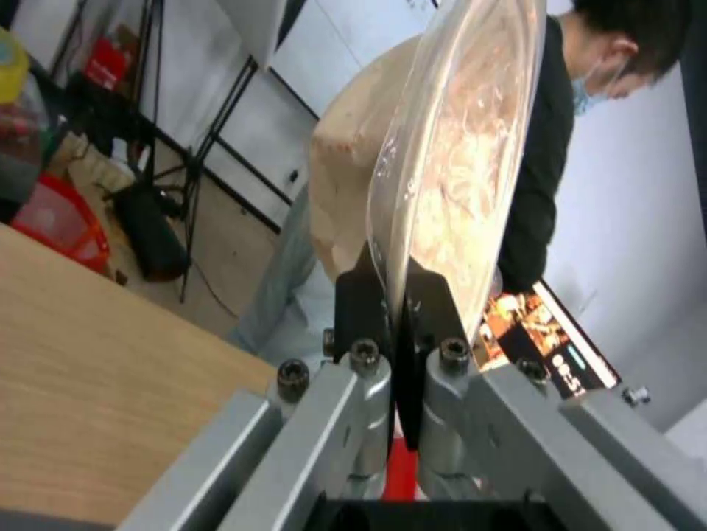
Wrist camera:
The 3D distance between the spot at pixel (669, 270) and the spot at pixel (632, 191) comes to 114cm.
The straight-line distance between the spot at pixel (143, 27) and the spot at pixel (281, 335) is 179cm.
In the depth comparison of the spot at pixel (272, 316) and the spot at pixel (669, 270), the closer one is the spot at pixel (272, 316).
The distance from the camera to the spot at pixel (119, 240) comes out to 154cm.
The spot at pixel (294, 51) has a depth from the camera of 217cm.
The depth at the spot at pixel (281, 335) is 91cm.
